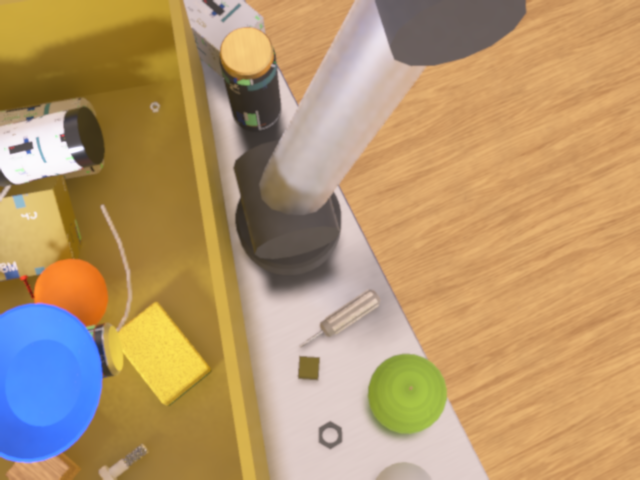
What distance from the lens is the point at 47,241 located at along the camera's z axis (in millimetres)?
980

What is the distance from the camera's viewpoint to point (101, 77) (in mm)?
1070

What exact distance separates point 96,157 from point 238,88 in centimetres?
16.9

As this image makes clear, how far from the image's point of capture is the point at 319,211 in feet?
3.050

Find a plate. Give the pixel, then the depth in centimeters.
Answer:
(45, 381), 86.7 centimeters

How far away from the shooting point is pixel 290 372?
101.4 centimetres

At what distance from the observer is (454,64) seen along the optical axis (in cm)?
192.3

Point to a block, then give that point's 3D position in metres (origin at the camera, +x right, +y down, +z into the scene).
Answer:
(308, 368), at (-0.012, 0.139, 0.993)

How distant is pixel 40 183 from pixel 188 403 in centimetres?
28.6

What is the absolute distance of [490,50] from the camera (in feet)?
6.336

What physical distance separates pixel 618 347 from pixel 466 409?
31.8 centimetres

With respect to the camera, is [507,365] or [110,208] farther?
[507,365]

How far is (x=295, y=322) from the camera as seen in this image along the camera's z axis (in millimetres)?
1030

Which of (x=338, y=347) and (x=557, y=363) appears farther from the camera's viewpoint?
(x=557, y=363)

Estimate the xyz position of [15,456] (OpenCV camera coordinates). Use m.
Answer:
(-0.279, 0.198, 0.840)

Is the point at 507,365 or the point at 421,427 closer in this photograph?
the point at 421,427

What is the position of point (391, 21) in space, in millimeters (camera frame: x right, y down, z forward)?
(45, -137, 576)

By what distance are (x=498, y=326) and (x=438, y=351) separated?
0.416 ft

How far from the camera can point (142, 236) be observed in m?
1.056
